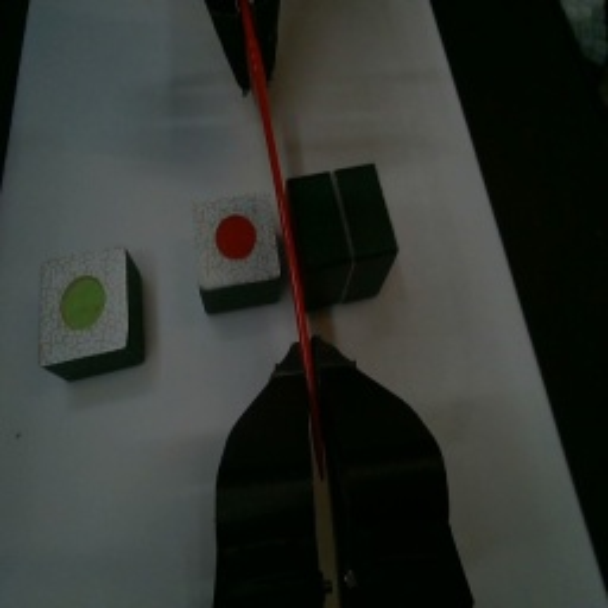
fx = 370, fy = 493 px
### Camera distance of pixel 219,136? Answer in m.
It's about 0.179 m away.

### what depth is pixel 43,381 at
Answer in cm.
Its depth is about 14.4 cm.

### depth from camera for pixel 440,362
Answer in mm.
Its depth is about 157 mm.

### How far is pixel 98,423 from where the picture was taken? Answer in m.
About 0.141 m.

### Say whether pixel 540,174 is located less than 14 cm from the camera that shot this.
no

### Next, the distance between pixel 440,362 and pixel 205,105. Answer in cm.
Looks like 14.5 cm.

